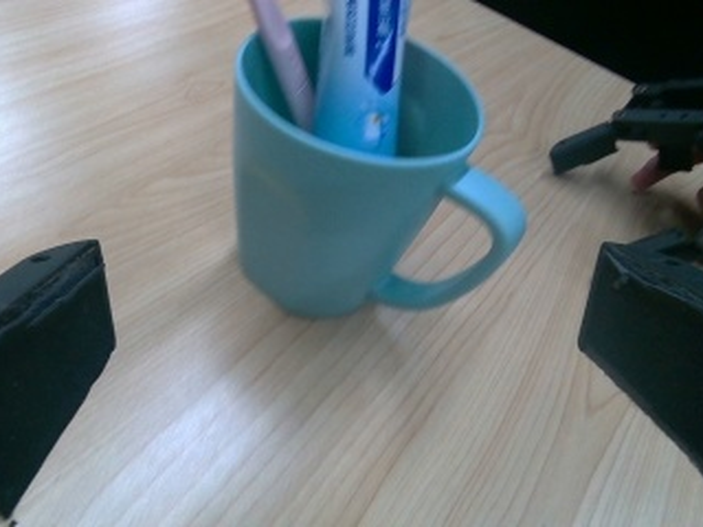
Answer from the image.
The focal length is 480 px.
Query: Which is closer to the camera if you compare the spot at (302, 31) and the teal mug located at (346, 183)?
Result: the teal mug located at (346, 183)
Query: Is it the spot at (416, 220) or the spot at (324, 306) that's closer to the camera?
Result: the spot at (416, 220)
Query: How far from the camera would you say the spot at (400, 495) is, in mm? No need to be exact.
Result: about 182 mm
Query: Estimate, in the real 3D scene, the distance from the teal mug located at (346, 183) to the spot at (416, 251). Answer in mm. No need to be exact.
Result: about 124 mm
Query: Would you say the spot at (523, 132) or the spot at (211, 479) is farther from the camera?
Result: the spot at (523, 132)
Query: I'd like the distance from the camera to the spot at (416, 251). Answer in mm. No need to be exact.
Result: about 263 mm
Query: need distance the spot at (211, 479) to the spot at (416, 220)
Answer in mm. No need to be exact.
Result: about 119 mm
